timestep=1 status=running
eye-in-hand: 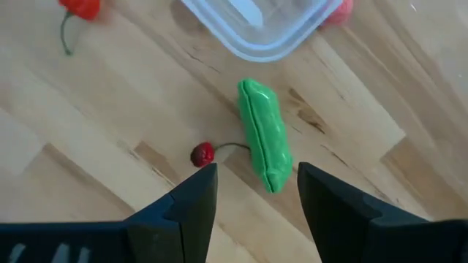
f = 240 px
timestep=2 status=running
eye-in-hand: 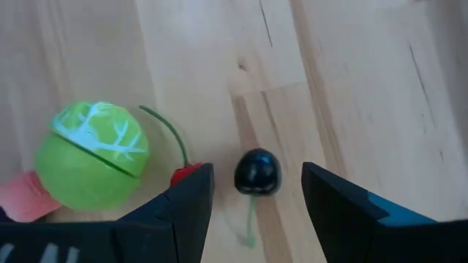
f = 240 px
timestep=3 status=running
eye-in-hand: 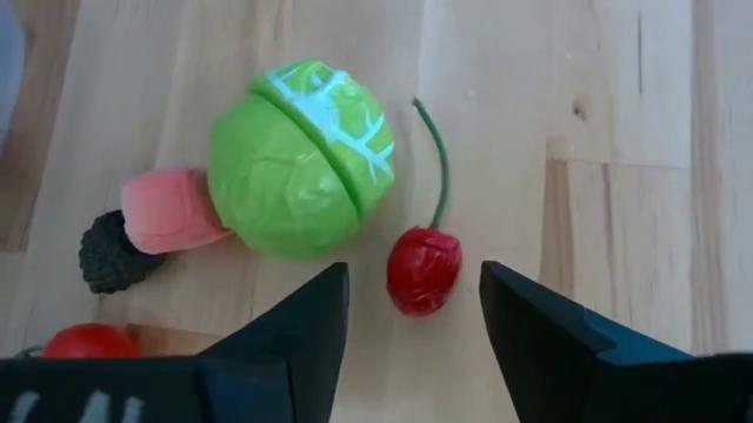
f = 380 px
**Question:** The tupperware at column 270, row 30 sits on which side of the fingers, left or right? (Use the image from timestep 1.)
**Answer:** Right.

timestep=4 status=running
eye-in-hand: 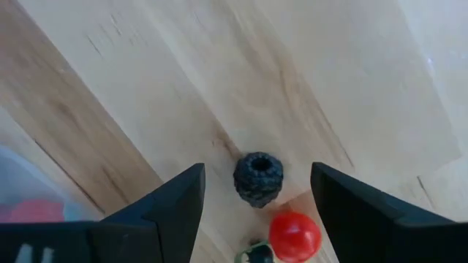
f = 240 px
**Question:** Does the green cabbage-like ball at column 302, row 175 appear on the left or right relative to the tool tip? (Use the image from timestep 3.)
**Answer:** Left.

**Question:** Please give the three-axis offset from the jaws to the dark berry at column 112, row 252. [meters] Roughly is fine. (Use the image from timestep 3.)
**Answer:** Left 0.09 metres, then up 0.00 metres, then forward 0.01 metres.

